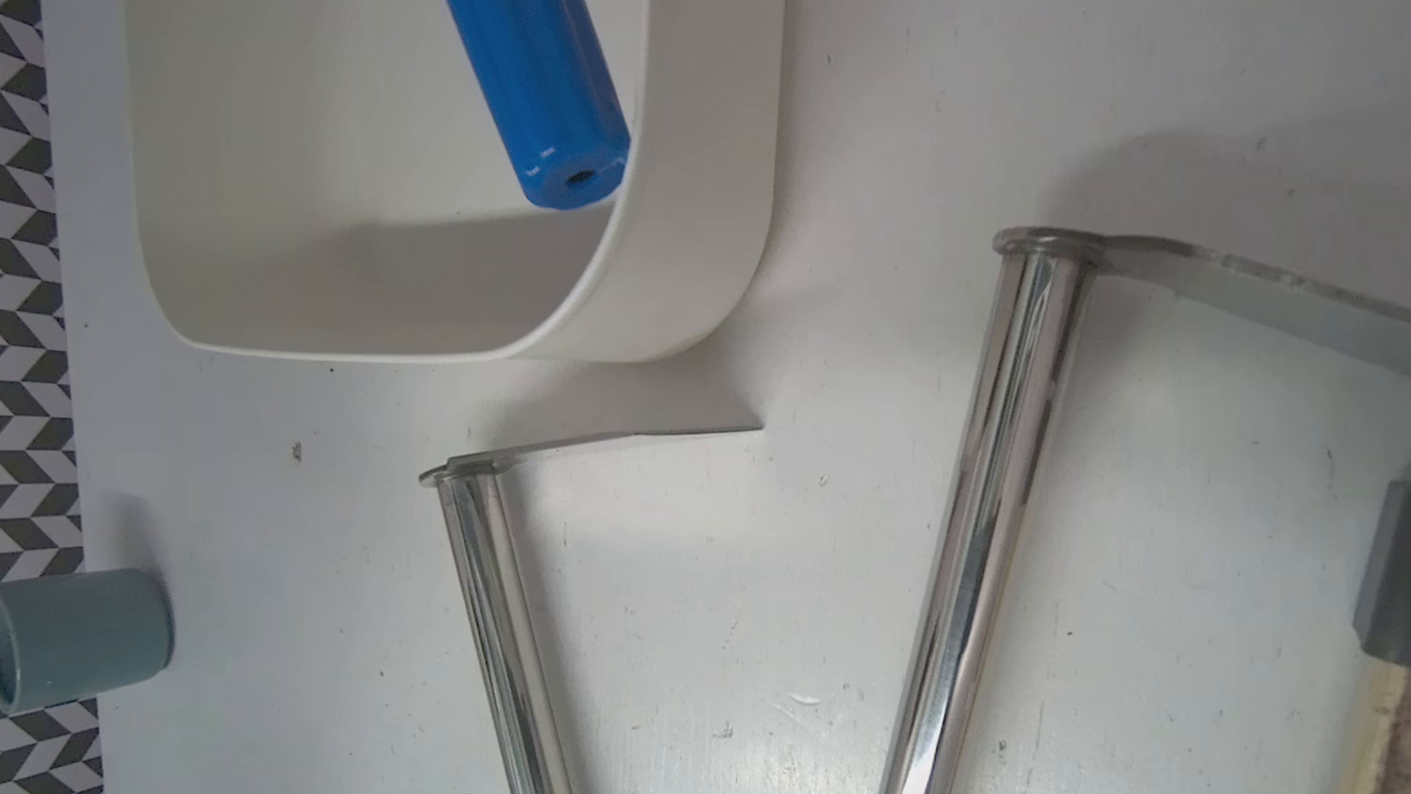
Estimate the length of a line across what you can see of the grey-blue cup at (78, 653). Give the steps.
True span ≈ 7.3 cm
Opposite edges: (62, 575), (87, 697)
Span in pixels = √((87 - 62)² + (697 - 575)²) = 125 px
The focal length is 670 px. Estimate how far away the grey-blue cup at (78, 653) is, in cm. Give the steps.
Distance = focal length × true span / span in pixels = 670 × 7.3 / 125 = 39.1 cm
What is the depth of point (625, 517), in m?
0.24
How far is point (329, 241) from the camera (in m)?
0.30
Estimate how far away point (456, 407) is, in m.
0.29
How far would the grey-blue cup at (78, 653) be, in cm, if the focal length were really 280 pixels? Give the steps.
Distance = focal length × true span / span in pixels = 280 × 7.3 / 125 = 16.4 cm
